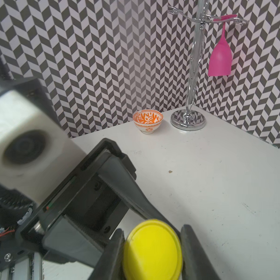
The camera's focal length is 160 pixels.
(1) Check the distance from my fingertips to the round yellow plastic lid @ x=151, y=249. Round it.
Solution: 1 centimeter.
